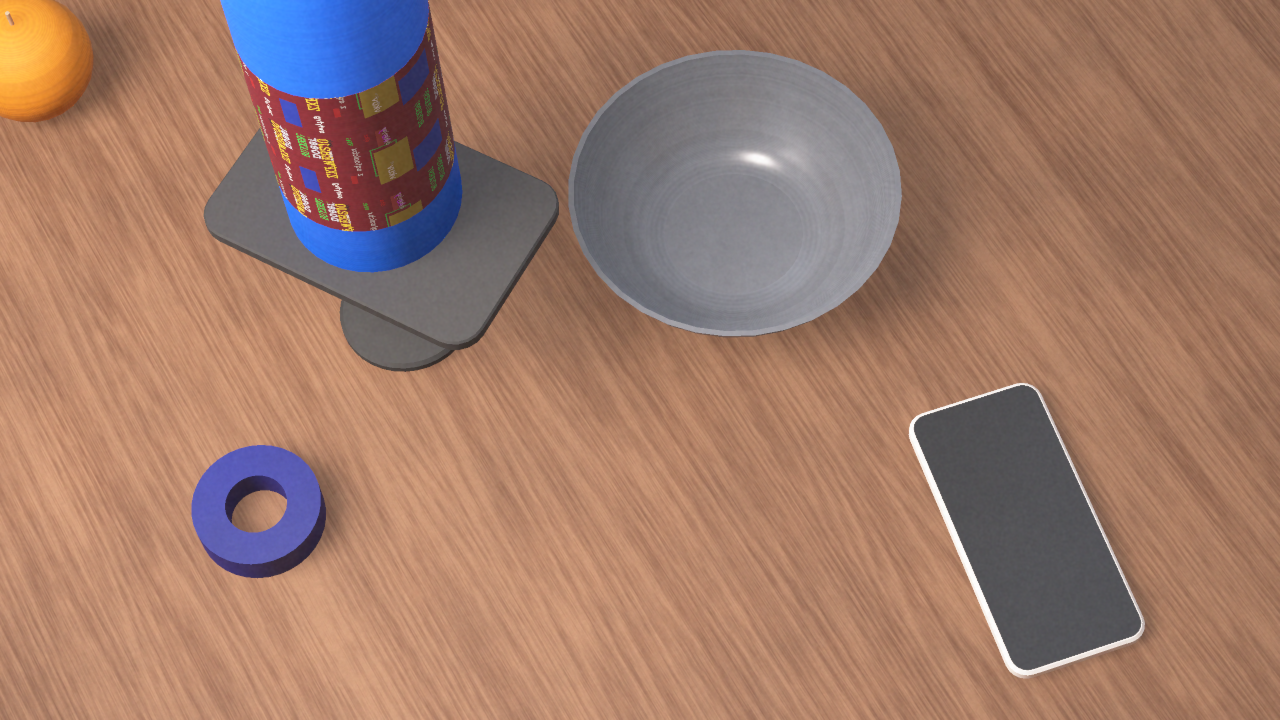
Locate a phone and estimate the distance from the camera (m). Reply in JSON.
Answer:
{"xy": [1025, 531], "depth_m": 1.212}

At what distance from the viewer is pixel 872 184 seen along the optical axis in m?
1.280

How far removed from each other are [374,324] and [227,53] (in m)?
0.206

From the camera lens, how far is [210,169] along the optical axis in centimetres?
133.5

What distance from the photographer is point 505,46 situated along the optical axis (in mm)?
1367

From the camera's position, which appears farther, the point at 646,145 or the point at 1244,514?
the point at 646,145

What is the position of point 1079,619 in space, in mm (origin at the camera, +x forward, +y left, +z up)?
(1190, -220, -130)

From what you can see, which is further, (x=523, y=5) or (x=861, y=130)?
(x=523, y=5)

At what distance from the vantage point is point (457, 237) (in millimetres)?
1179

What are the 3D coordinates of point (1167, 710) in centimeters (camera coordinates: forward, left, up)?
(117.6, -26.1, -17.3)

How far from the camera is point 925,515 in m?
1.227

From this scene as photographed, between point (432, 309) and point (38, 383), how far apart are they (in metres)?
0.253

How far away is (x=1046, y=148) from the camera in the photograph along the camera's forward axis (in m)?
1.326

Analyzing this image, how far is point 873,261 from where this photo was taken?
1.240m

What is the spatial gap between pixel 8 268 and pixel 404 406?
0.239m

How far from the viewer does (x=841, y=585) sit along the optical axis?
47.67 inches

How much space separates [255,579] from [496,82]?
32.4 centimetres

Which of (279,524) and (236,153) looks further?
(236,153)
